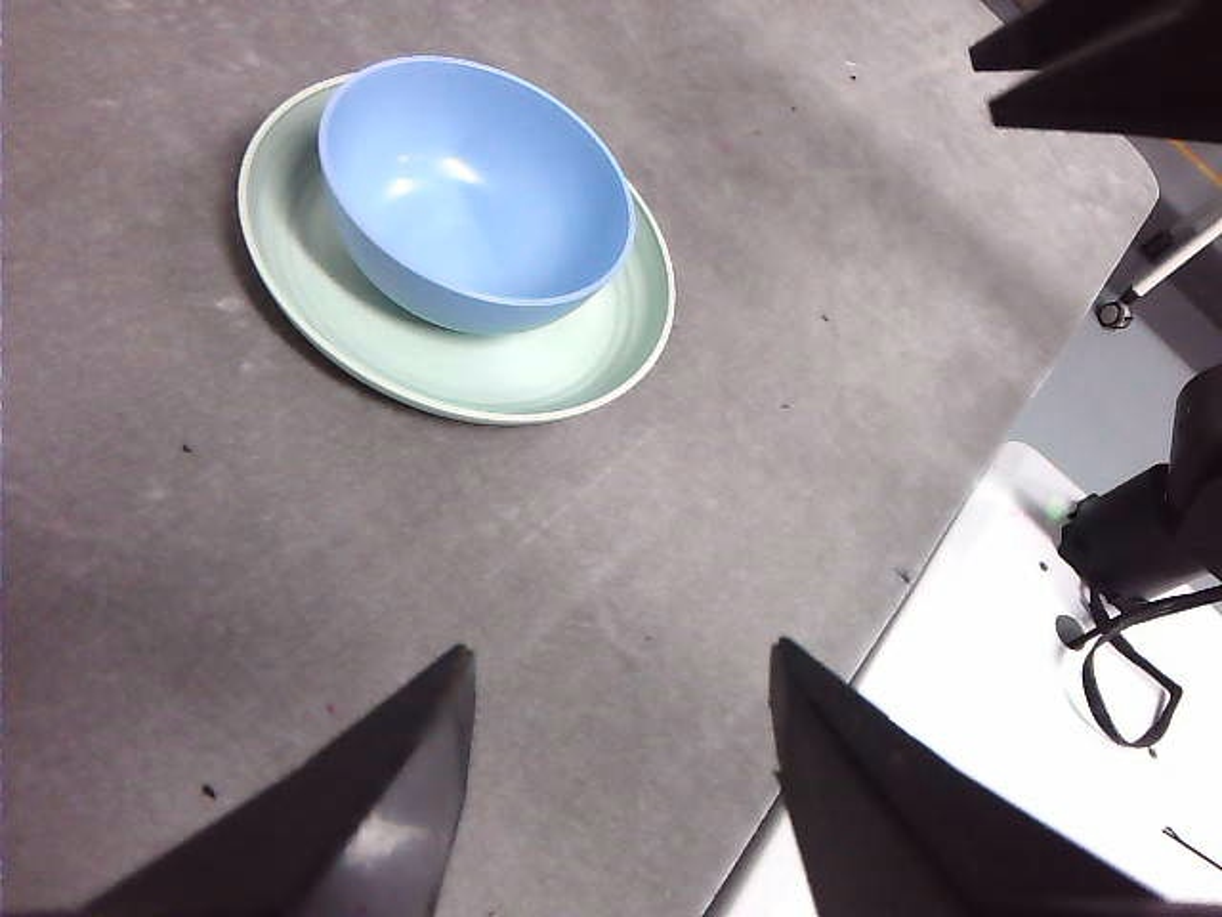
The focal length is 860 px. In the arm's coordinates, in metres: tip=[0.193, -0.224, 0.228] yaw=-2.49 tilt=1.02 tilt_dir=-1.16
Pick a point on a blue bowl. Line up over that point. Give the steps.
Blue bowl: at (474, 188)
Going straight down, the gripper lands at: (404, 898)
Offset right in the picture: about -0.013 m, after correcting for the viewing angle (in raw pixels, the point is right of the landing spot)
Offset up in the picture: about 0.321 m
Picture right, in the arm's axes = (cos(yaw), sin(yaw)) = (cos(-2.49), sin(-2.49)) = (-0.795, -0.606)
Picture up, in the arm's axes = (-sin(yaw), cos(yaw)) = (0.606, -0.795)
Move = offset right * picture right + offset up * picture up = -0.013 * (-0.795, -0.606) + 0.321 * (0.606, -0.795) = (0.205, -0.247) m
Goal = tip + move = (0.193, -0.224) + (0.205, -0.247) = (0.398, -0.471) m
Distance to move = sqrt(0.205^2 + (-0.247)^2) = 0.321 m
Lined up before the move (within 0.02 m)? 0.321 >= 0.02, so no
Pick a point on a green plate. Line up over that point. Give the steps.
Green plate: at (611, 344)
Going straight down, the gripper lands at: (404, 898)
Offset right in the picture: about 0.065 m
Offset up in the picture: about 0.246 m
Picture right, in the arm's axes = (cos(yaw), sin(yaw)) = (cos(-2.49), sin(-2.49)) = (-0.795, -0.606)
Picture up, in the arm's axes = (-sin(yaw), cos(yaw)) = (0.606, -0.795)
Move = offset right * picture right + offset up * picture up = 0.065 * (-0.795, -0.606) + 0.246 * (0.606, -0.795) = (0.097, -0.235) m
Goal = tip + move = (0.193, -0.224) + (0.097, -0.235) = (0.290, -0.459) m
Distance to move = sqrt(0.097^2 + (-0.235)^2) = 0.254 m
Lined up before the move (within 0.02 m)? 0.254 >= 0.02, so no
